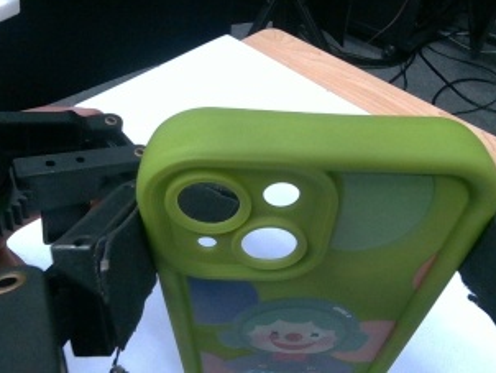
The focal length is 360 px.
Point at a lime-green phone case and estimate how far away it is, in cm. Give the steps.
Position in the image: (316, 212)
Endpoints: (150, 240), (473, 240)
Span in the image = 473 - 150 = 323 px
Actual span ≈ 7.0 cm
Distance = focal length · actual span / span in the image = 360 · 7.0 / 323 = 7.8 cm
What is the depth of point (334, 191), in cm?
7.0
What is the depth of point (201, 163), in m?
0.066
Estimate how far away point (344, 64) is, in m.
0.532
